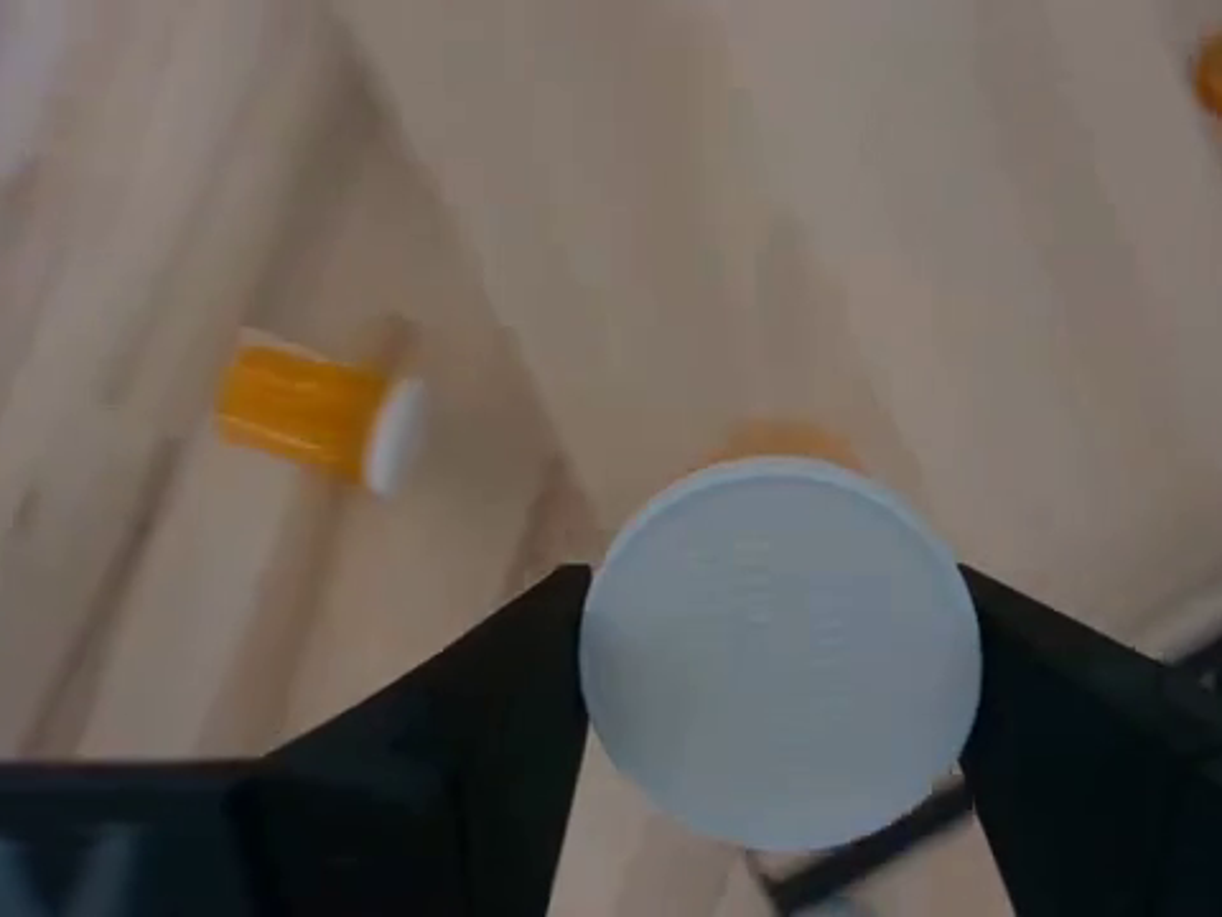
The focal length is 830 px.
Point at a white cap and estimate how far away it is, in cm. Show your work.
Location: (780, 645)
Edges: (581, 654), (978, 654)
Size in the image = 978 - 581 = 397 px
Actual size ≈ 4.3 cm
Distance = focal length × actual size / size in the image = 830 × 4.3 / 397 = 9.0 cm
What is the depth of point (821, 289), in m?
0.212
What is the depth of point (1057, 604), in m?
0.225
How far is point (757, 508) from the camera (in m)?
0.086
